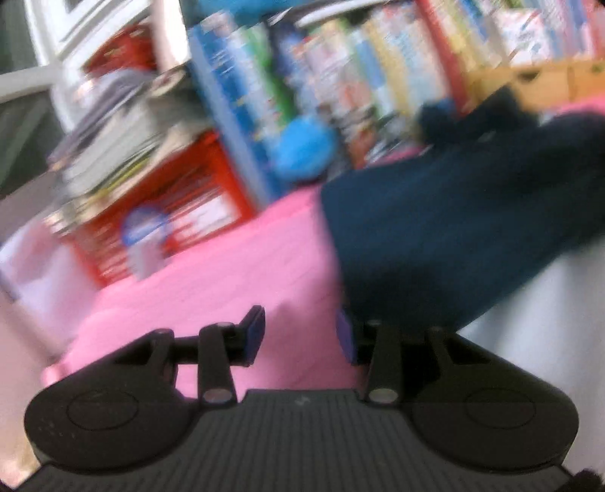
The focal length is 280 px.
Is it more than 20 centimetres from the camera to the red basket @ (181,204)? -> Yes.
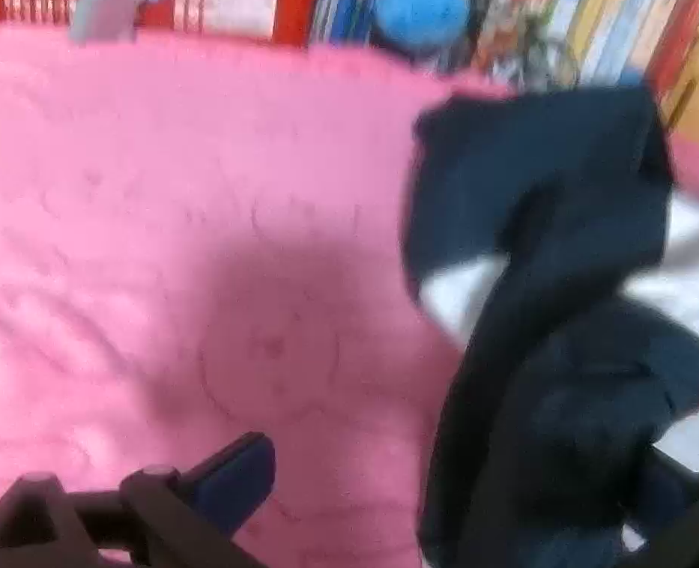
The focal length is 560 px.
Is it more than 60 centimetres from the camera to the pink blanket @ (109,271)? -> No.
